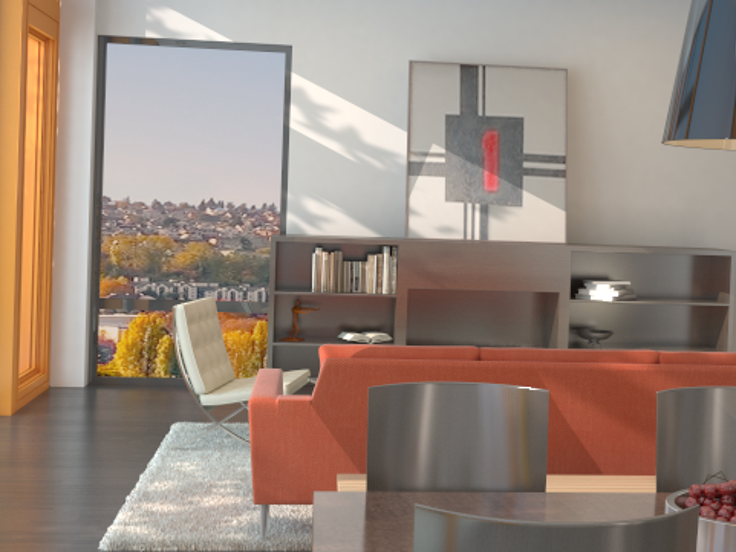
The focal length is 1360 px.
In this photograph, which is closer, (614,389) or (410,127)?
(614,389)

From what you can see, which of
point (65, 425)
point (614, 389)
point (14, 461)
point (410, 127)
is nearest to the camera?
point (614, 389)

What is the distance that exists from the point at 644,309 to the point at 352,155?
99.6 inches

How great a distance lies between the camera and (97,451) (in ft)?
25.4

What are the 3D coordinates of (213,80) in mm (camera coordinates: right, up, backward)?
(-1144, 1467, -10318)

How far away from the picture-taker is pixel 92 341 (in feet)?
34.0

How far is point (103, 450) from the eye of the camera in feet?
25.5

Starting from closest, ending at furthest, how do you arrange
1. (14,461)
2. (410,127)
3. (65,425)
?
(14,461) → (65,425) → (410,127)

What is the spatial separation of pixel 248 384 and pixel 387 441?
4.37m

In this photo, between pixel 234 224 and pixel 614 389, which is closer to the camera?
pixel 614 389

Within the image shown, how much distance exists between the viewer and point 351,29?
10.3m

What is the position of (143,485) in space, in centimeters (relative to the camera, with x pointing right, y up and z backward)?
(-107, -101, -673)

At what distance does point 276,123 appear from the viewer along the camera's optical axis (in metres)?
10.4

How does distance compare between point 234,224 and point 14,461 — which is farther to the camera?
point 234,224

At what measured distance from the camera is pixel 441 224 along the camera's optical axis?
32.9 feet

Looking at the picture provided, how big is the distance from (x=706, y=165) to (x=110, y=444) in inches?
201

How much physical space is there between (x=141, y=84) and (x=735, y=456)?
7401 millimetres

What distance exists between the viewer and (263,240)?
10398 millimetres

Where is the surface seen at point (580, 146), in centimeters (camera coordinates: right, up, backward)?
(164, 101, -1037)

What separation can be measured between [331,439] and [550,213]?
4.85m

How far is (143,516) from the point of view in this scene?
6102mm

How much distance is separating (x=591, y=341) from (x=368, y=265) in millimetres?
1749

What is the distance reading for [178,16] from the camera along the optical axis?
10.2 meters
